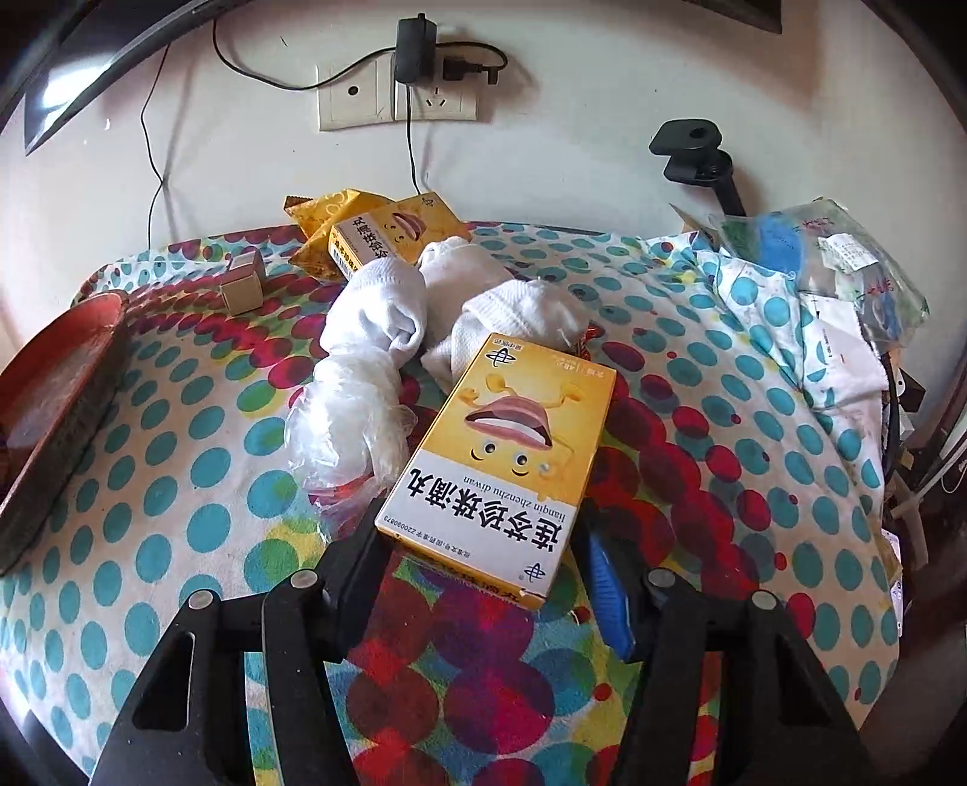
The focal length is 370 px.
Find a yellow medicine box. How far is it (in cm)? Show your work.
Pixel: (502, 460)
Edge pixels: (435, 421), (583, 496)
Span in pixels = sqrt((583 - 435)^2 + (496 - 421)^2) = 166 px
Physical span: about 5.0 cm
Distance = focal length * physical span / span in pixels = 370 * 5.0 / 166 = 11.1 cm
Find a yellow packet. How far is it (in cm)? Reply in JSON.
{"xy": [324, 233], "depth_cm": 22.3}
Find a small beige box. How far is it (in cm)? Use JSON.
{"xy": [243, 285], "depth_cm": 22.6}
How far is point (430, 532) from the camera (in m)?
0.094
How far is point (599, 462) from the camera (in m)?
0.160
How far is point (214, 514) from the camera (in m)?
0.129
